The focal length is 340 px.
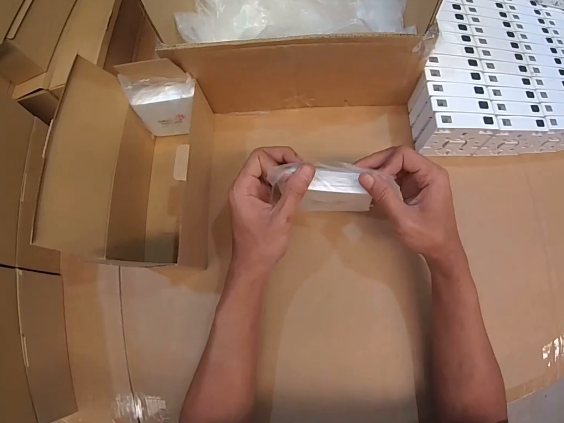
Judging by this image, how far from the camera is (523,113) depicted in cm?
33.1

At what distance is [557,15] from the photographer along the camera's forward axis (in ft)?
1.197

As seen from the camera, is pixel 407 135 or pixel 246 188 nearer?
pixel 246 188

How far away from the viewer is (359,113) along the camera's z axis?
0.438 m

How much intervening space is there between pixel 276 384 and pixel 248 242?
0.189 metres

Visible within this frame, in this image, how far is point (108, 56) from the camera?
1.299 feet

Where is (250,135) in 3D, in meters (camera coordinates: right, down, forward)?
(-0.042, -0.099, 0.433)

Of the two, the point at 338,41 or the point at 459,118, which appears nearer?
the point at 338,41

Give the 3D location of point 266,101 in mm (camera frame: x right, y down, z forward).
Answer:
(-21, -143, 421)

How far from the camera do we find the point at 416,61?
1.075 feet

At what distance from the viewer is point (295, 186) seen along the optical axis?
1.031 ft

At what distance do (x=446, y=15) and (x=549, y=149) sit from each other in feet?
0.860

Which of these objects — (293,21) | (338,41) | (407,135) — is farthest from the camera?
(407,135)

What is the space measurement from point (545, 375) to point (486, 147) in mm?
356

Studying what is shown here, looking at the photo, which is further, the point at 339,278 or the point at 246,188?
the point at 339,278

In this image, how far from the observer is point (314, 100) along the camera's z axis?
0.422m

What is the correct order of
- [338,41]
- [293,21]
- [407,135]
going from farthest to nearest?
[407,135] > [293,21] > [338,41]

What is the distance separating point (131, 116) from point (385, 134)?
32.9 centimetres

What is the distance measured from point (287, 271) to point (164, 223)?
0.566ft

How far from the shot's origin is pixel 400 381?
1.167 ft

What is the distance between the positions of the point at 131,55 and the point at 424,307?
0.570 m

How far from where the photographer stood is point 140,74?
12.97 inches

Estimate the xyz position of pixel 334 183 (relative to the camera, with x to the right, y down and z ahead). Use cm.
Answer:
(5.1, -2.7, 32.4)
